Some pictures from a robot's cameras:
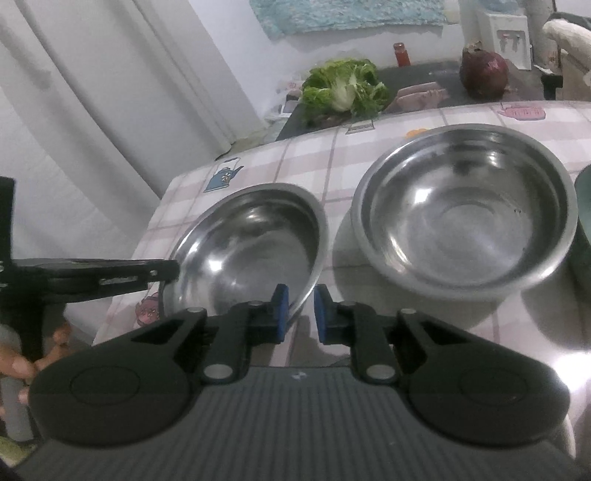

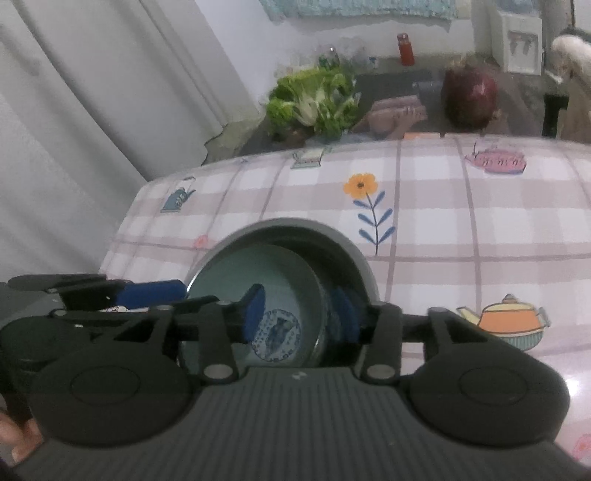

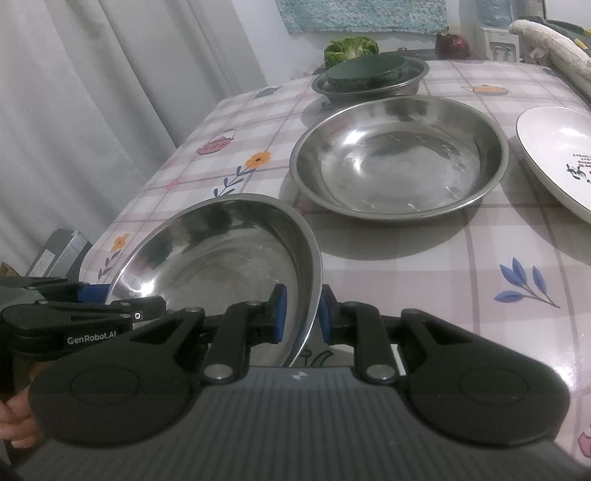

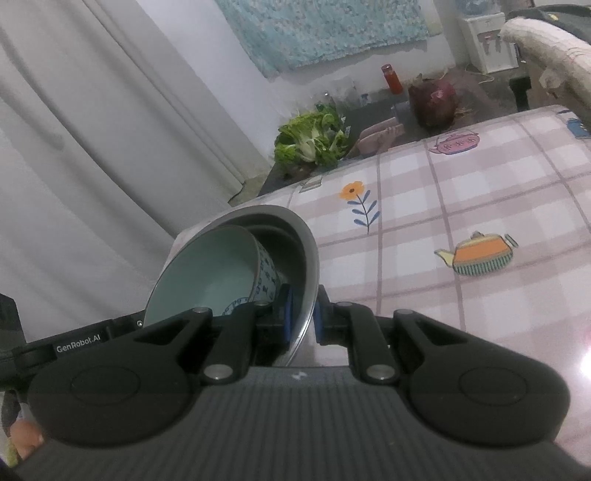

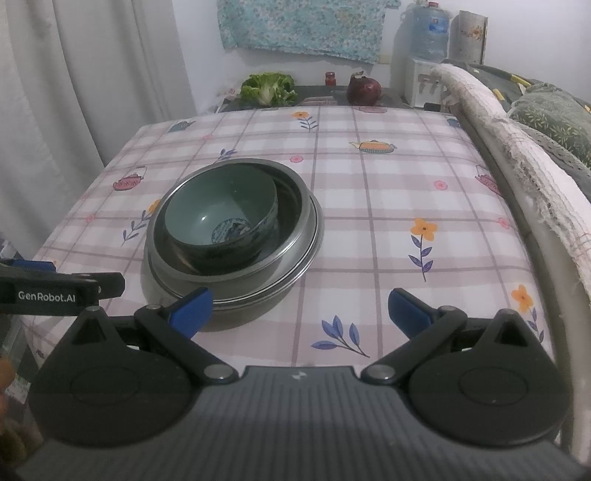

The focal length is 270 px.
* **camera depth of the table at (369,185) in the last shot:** 36.8 centimeters
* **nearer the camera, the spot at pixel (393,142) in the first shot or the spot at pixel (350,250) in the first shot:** The spot at pixel (350,250) in the first shot
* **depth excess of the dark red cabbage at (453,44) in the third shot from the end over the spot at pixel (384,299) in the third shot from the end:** 31.8 centimeters
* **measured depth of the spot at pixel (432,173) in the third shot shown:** 22.2 centimeters
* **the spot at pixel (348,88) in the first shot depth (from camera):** 44.1 centimeters
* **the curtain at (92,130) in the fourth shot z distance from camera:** 101.5 centimeters
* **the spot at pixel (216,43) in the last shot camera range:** 172.2 centimeters
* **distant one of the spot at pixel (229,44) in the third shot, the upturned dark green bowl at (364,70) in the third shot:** The spot at pixel (229,44) in the third shot
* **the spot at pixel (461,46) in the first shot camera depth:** 129.0 centimeters
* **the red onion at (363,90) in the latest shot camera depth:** 64.7 centimeters
